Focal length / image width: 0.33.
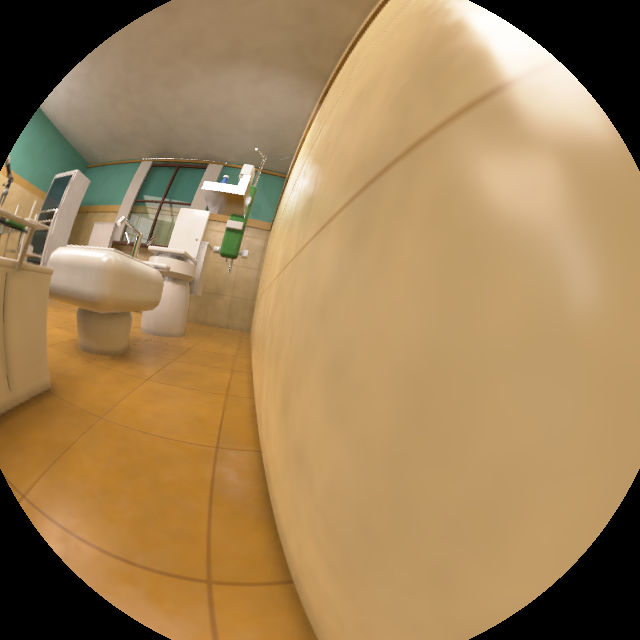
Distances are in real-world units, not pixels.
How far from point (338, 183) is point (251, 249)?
2.917 m

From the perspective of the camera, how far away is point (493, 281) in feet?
0.156

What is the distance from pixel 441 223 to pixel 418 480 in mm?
99

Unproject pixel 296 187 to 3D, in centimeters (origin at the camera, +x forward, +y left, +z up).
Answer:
(66.9, 8.6, 48.3)

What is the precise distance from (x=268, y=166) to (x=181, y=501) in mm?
3736

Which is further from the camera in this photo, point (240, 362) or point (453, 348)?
point (240, 362)

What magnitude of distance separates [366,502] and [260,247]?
3.120m

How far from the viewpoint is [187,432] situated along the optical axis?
0.419m

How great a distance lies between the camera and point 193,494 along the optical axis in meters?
0.238

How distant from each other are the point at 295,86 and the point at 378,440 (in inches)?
103.95

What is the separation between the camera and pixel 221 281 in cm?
270.3

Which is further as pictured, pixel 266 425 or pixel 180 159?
pixel 180 159

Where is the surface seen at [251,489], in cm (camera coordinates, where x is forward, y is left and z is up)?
(30.2, 13.1, -32.5)

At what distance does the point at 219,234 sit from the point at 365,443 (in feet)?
10.515

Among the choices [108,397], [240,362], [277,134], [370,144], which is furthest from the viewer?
[277,134]

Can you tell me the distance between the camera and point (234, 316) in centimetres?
279.3

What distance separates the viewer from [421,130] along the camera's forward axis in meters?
0.076

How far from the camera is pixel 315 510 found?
12.3 centimetres

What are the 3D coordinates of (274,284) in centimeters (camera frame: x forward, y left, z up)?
(64.8, 14.2, 11.1)

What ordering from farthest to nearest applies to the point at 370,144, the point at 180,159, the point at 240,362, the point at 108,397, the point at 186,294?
the point at 180,159
the point at 186,294
the point at 240,362
the point at 108,397
the point at 370,144

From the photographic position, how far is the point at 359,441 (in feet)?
0.321

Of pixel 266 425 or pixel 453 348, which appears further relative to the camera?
pixel 266 425

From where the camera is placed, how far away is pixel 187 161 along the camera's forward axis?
2.279m
